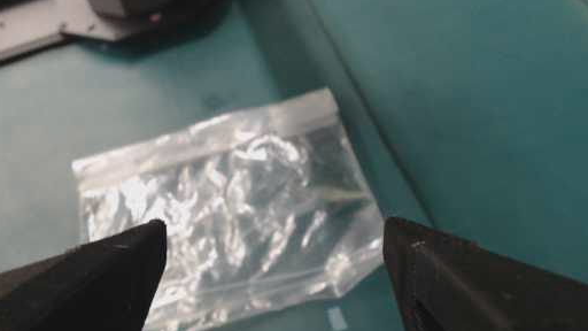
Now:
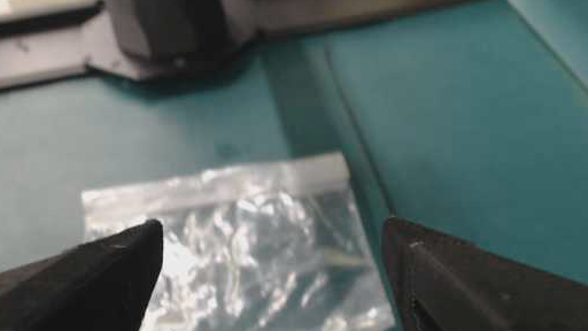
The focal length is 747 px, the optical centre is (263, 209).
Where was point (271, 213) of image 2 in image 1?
[263, 158]
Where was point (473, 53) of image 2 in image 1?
out of view
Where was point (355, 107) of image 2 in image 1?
[338, 39]
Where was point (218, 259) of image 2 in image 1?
[215, 210]
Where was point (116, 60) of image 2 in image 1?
[92, 23]
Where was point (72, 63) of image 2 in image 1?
[49, 33]
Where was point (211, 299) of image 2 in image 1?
[212, 251]
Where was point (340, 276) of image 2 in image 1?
[339, 212]
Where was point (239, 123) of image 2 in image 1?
[222, 71]
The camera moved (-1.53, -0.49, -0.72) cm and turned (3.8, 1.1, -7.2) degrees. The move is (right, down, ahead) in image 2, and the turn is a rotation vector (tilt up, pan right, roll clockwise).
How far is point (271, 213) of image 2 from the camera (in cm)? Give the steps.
Match in image 1: (263, 158)
Lens distortion: small
Without the rotation = (263, 158) rotated by (-3.8, -1.1, 7.2) degrees = (252, 207)
Parallax in x = 252 - 271 = -19 px
Pixels from centre = 252 - 263 = -11 px
Depth = (focal length * move right - pixels from centre * move ahead) / parallax = (747 * (-1.53) - (-11) * (-0.72)) / (-19) = (-1142.91 - 7.92) / (-19) = -1150.83 / (-19) = 60.6 cm
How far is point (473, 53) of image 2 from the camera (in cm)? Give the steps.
Match in image 1: out of view, so can't triangulate
Depth ≈ 73.8 cm
